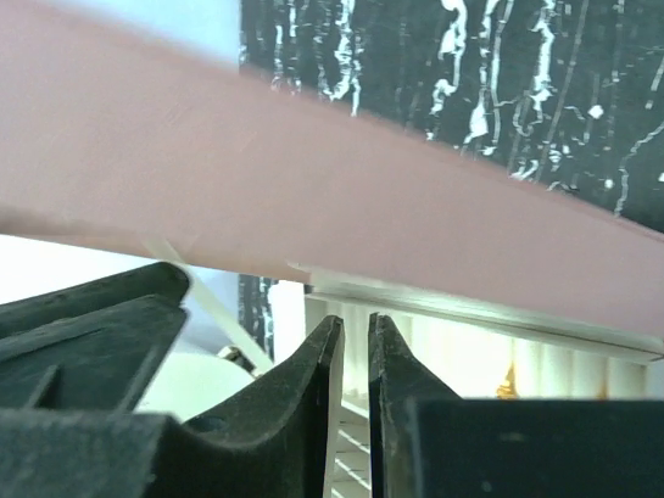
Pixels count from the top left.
Tell me the distance from the viewpoint to the surface at (312, 104).
1) 8.4 centimeters
2) 14.2 centimeters

1) 8.4 centimeters

Tell me the distance from the viewpoint to the surface at (446, 59).
1) 15.6 centimeters
2) 3.3 centimeters
3) 33.9 centimeters
4) 7.2 centimeters

3) 33.9 centimeters

Tell me the distance from the viewpoint to the surface at (184, 378).
1) 52.6 centimeters
2) 27.5 centimeters
3) 100.7 centimeters
4) 192.7 centimeters

1) 52.6 centimeters

Tell me the distance from the viewpoint to the surface at (429, 102).
1) 35.6 centimeters
2) 51.9 centimeters

1) 35.6 centimeters

Tell me the distance from the viewpoint to the surface at (171, 35).
1) 118.2 centimeters
2) 23.1 centimeters
3) 39.8 centimeters
4) 68.6 centimeters

4) 68.6 centimeters

Tell me the distance from the viewpoint to the surface at (520, 84).
1) 52.8 centimeters
2) 28.5 centimeters
3) 15.4 centimeters

2) 28.5 centimeters

What's the depth of the surface at (263, 287) in this frame?
1) 61.9 centimeters
2) 90.0 centimeters

1) 61.9 centimeters

